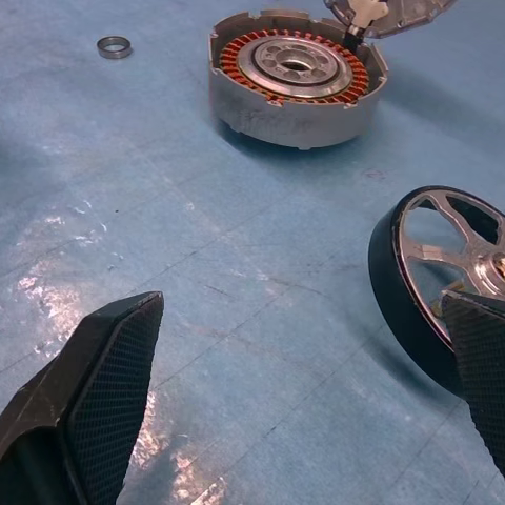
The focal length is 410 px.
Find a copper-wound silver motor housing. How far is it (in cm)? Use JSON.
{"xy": [289, 120], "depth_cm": 20.0}
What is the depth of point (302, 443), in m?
0.138
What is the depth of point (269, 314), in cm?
16.5
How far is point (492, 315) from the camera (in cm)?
8.2
